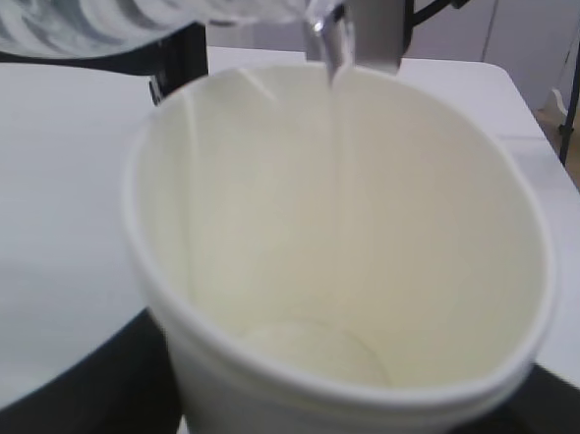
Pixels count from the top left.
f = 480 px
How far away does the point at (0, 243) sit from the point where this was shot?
0.279 m
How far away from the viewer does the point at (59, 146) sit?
0.366 m
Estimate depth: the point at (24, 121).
0.401 m
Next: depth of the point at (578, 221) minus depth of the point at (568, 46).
-1.156 m
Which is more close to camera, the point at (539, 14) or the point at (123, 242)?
the point at (123, 242)
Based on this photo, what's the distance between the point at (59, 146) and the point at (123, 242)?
0.136 m
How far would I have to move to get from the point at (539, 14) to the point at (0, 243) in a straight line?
1.539 m
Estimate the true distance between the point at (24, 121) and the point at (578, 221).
0.415 m
